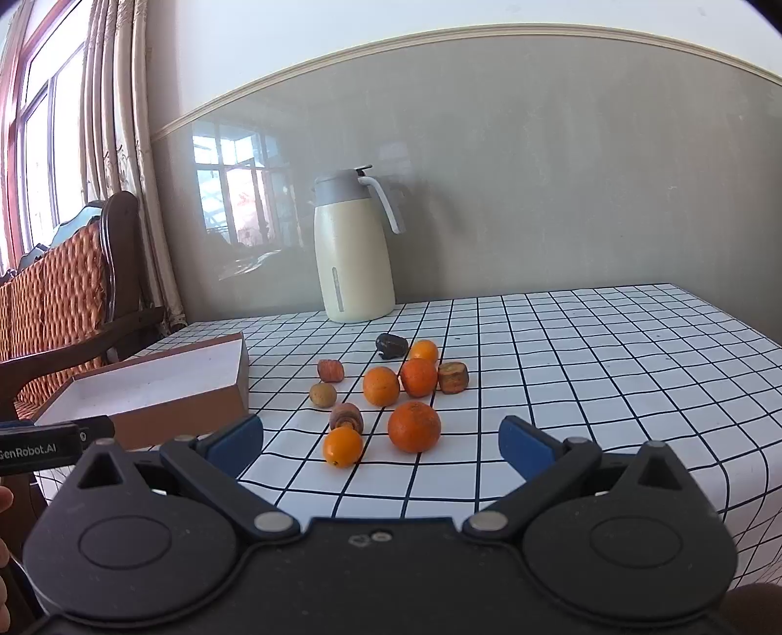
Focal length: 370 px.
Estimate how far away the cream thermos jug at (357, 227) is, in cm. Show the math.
Physical span ≈ 27.0 cm
Edge pixels: (350, 169), (369, 319)
Span in pixels = √((369 - 350)² + (319 - 169)²) = 151 px
Depth = focal length × physical span / span in pixels = 370 × 27.0 / 151 = 66.2 cm
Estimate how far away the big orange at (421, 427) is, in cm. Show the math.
Physical span ≈ 4.2 cm
Edge pixels: (387, 427), (440, 427)
Span in pixels = 440 - 387 = 53 px
Depth = focal length × physical span / span in pixels = 370 × 4.2 / 53 = 29.3 cm
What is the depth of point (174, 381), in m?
0.49
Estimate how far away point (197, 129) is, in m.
0.75
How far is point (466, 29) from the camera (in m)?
0.55
